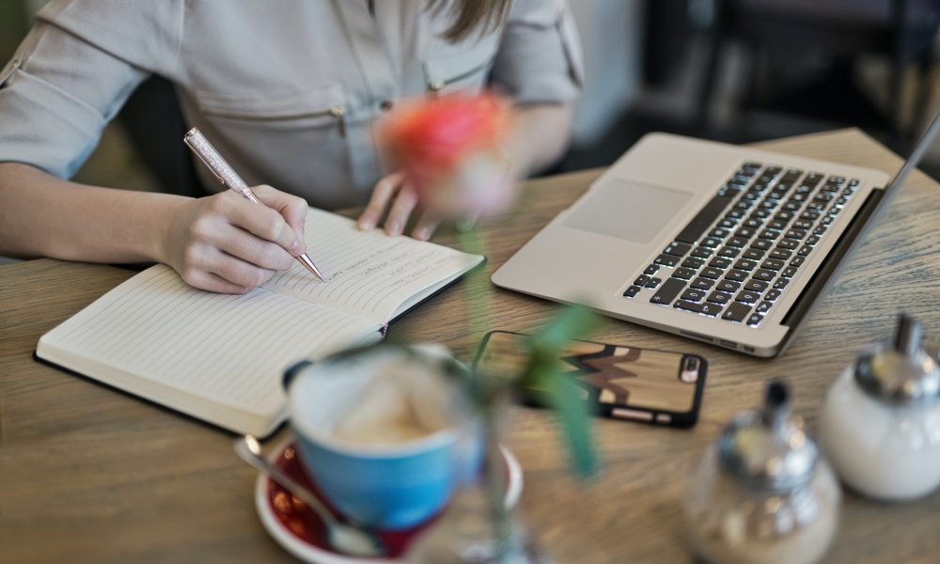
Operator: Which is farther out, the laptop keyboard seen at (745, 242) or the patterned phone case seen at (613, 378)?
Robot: The laptop keyboard.
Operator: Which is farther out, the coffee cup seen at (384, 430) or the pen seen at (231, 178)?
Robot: The pen.
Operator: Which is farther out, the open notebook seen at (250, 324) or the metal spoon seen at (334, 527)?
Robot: The open notebook.
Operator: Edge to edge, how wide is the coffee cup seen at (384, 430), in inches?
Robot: 4.2 in.
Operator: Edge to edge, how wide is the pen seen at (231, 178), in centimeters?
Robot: 1.2 cm.
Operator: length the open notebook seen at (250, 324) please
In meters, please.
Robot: 0.317 m.
